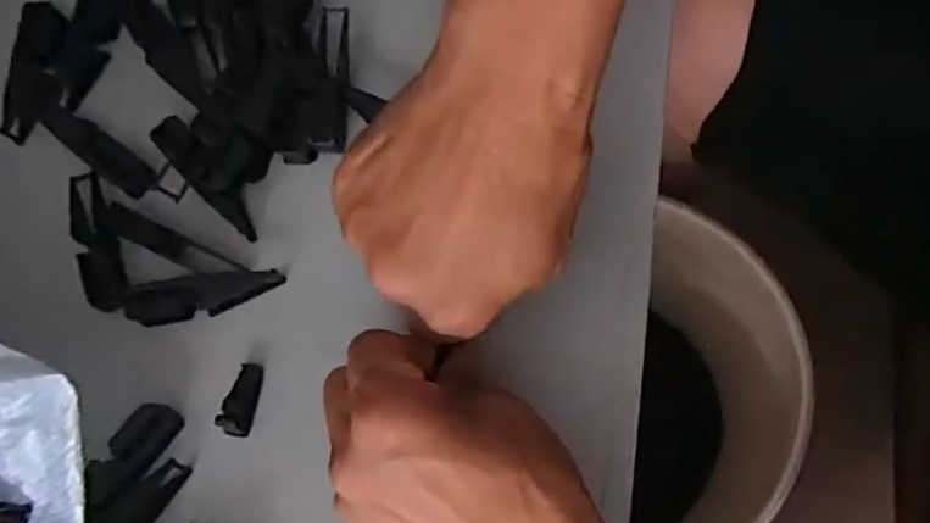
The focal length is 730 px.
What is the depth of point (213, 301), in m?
0.308
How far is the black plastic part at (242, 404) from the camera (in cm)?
30.2
